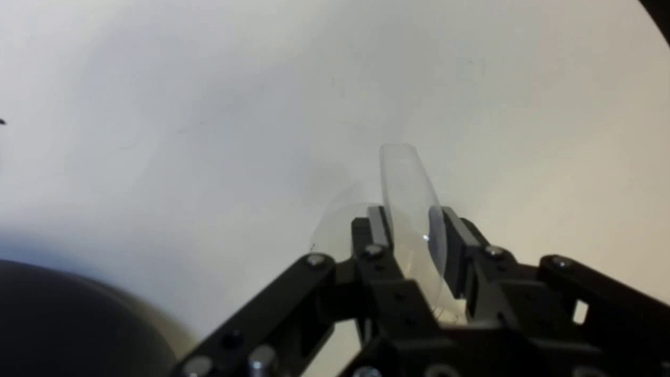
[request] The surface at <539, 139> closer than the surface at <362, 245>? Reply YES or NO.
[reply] NO.
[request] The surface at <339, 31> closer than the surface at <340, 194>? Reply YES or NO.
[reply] YES.
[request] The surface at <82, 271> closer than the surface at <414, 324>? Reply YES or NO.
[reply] NO.
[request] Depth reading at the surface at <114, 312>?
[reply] About 219 mm.
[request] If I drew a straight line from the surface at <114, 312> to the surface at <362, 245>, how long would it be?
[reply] About 164 mm.
